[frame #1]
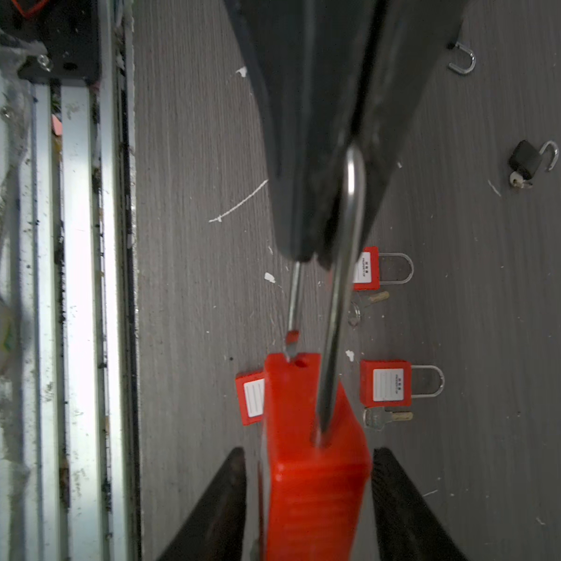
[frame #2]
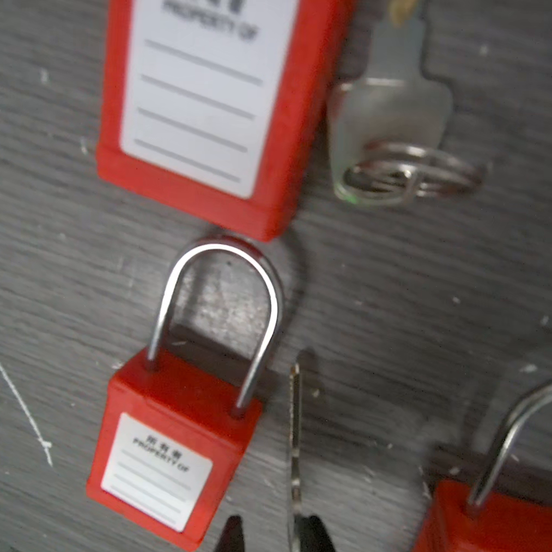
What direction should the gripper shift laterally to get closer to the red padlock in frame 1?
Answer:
right
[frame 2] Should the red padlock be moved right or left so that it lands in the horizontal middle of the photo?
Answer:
right
